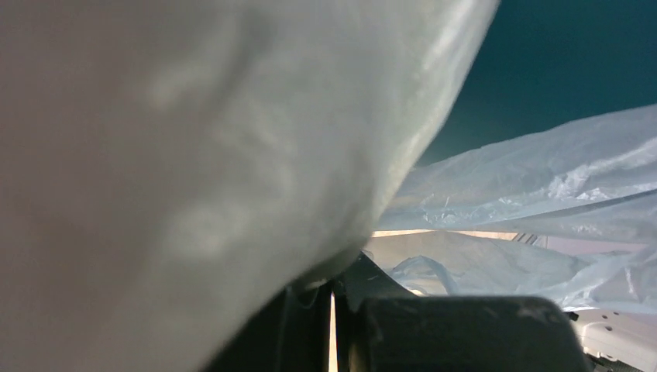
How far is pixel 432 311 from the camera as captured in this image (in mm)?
33

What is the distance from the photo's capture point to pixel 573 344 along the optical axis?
0.03 metres

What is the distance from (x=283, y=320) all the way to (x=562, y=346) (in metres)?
0.03

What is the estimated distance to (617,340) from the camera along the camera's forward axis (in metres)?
0.48

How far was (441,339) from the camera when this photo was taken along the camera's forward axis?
0.101 feet

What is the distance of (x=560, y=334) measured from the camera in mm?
31

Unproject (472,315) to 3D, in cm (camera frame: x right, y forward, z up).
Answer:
(1.4, 3.2, -1.3)

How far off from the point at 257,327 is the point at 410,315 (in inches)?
0.59

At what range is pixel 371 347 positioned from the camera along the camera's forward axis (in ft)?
0.10

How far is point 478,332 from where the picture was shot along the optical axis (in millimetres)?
31

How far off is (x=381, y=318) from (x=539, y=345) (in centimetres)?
1.5

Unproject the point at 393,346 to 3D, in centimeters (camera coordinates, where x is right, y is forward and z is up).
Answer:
(0.5, 3.0, -1.5)

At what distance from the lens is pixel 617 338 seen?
1.591ft

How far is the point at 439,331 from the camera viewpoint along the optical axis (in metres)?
0.03

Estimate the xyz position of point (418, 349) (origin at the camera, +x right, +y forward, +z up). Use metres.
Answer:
(0.008, 0.030, -0.015)
